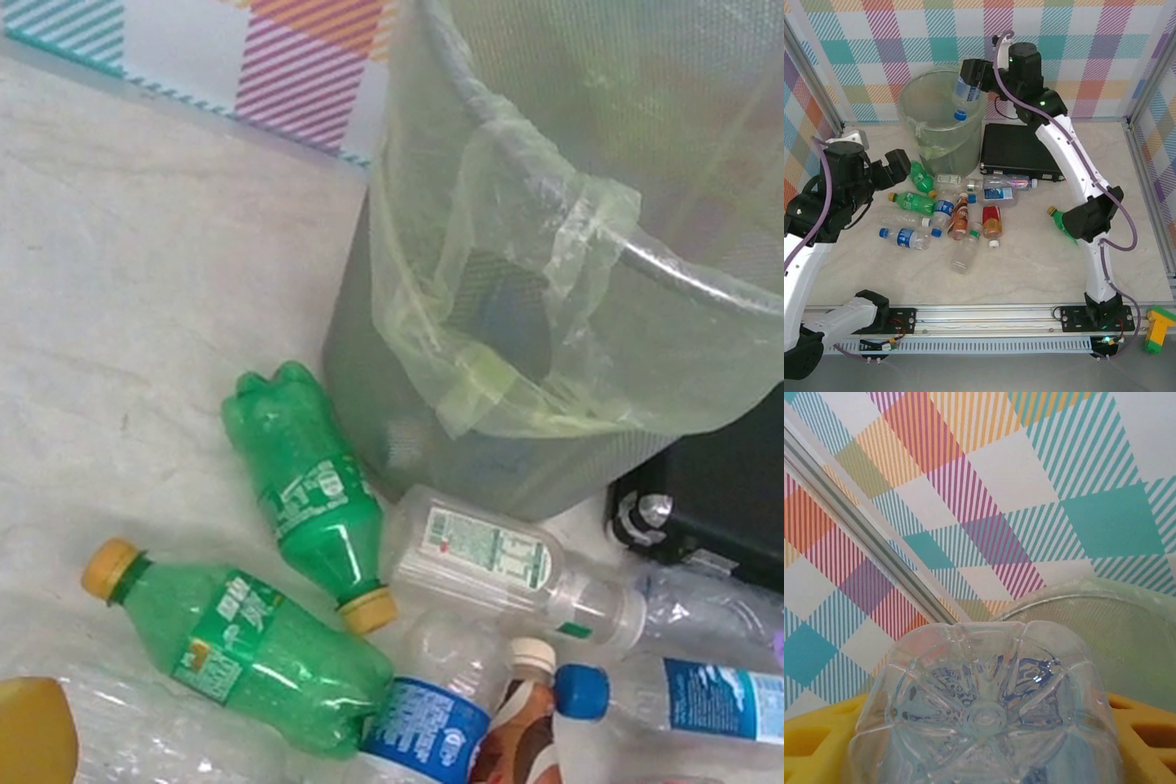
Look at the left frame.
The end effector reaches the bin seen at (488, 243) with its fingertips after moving 0.011 m right, 0.007 m up and 0.214 m forward.
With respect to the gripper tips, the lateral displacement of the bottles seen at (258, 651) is 0.094 m left.
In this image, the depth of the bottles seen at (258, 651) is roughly 0.372 m.
